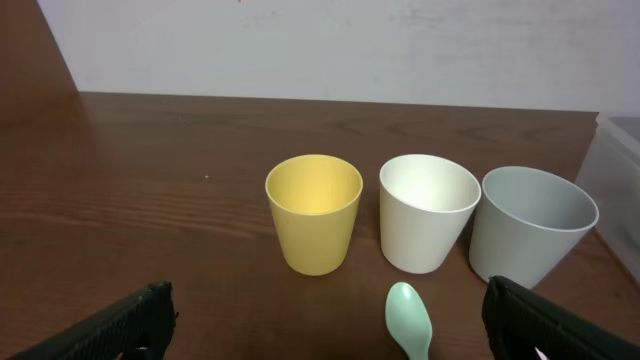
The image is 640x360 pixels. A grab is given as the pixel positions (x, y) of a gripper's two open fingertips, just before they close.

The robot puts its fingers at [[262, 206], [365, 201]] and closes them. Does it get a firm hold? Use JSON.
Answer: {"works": true}

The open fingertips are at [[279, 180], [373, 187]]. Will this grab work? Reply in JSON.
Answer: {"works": false, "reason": "slips"}

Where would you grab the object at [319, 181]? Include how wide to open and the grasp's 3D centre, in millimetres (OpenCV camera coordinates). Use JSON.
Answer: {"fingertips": [[265, 201], [367, 206]], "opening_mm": 85, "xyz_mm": [-5, 19, 271]}

